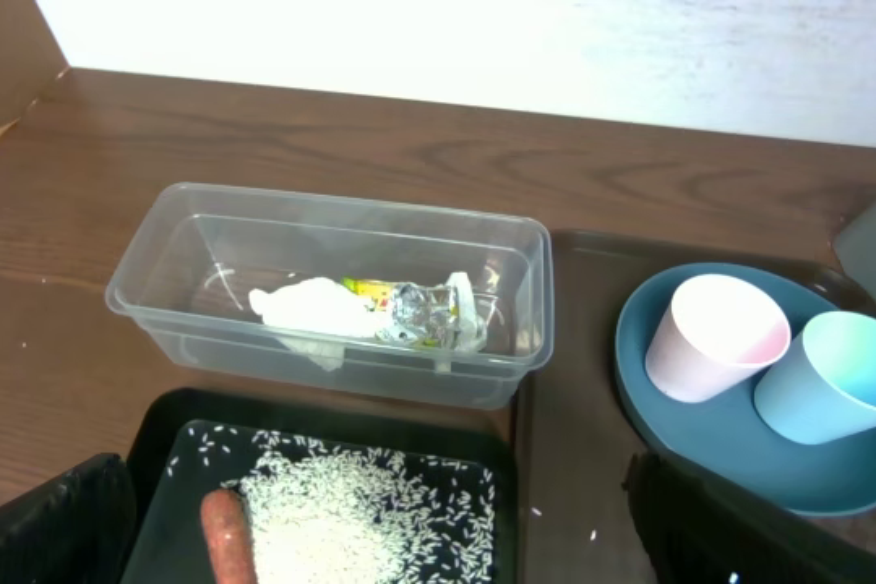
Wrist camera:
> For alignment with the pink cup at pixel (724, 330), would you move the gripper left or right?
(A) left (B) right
B
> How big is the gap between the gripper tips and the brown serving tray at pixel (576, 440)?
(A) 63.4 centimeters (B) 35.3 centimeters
B
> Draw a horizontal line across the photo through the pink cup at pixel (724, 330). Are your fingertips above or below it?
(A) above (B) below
B
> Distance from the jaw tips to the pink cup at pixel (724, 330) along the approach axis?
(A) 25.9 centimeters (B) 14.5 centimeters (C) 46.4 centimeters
A
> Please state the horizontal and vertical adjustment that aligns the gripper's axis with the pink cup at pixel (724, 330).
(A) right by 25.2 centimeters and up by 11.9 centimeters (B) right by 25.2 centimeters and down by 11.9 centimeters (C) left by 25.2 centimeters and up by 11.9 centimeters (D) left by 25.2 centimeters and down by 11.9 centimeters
B
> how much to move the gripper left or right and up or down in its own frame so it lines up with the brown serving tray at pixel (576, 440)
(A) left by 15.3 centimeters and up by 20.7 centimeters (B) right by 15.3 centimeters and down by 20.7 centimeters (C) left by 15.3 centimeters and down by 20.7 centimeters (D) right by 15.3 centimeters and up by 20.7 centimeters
B
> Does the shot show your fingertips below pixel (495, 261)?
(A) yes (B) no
A
